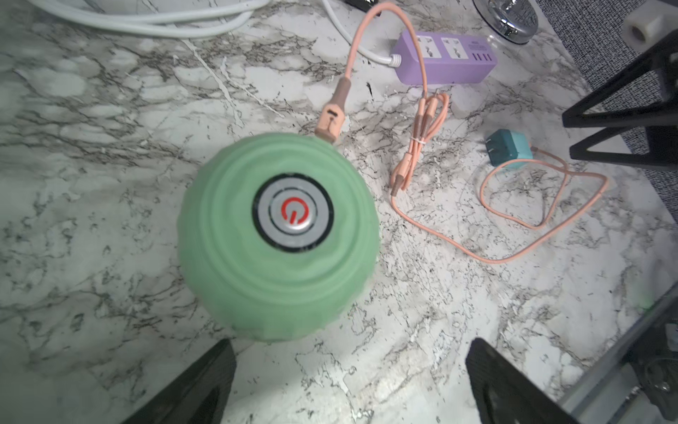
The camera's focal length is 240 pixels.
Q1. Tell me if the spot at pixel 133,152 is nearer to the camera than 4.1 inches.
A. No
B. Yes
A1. A.

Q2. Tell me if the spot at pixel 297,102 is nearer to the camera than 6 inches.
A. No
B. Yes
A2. A.

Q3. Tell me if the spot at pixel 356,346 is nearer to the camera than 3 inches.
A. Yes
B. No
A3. B.

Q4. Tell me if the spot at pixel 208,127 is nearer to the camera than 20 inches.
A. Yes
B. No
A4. A.

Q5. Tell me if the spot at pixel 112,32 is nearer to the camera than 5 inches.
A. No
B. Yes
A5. A.

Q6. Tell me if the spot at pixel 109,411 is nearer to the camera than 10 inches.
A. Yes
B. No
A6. A.

